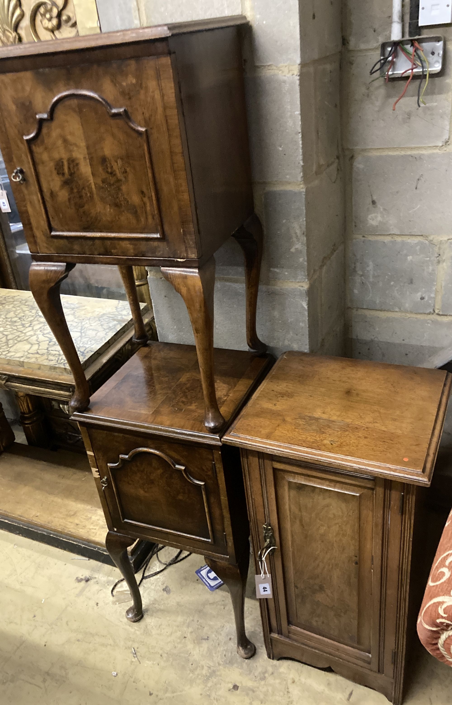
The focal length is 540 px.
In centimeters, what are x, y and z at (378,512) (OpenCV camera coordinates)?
(32, 34, 115)

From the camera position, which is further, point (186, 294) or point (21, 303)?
point (21, 303)

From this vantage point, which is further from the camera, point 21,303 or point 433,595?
point 21,303

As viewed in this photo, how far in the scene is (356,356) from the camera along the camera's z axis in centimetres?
182

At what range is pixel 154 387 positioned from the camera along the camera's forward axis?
1.47 metres

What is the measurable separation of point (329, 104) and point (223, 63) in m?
0.38

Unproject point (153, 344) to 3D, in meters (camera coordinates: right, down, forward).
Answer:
(-0.23, -0.03, 1.70)

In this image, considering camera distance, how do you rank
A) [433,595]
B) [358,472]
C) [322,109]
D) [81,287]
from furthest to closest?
[81,287] > [322,109] > [358,472] > [433,595]

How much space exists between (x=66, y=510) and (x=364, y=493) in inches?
51.0

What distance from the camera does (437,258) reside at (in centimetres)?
155

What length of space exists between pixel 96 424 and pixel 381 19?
125cm

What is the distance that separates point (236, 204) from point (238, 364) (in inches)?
18.0

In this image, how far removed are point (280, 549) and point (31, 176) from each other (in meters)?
1.03

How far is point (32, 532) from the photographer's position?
2.04m

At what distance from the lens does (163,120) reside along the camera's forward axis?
988mm

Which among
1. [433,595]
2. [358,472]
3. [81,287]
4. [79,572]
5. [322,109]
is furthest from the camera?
[81,287]

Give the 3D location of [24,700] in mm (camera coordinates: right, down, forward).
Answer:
(-570, 986, 1540)

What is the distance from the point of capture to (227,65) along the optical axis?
118cm

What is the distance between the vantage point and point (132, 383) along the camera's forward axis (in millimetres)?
1505

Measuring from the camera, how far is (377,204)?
5.13 feet

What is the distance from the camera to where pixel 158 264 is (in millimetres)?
1130

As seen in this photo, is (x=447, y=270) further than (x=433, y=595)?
Yes

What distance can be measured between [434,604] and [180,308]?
3.40 feet
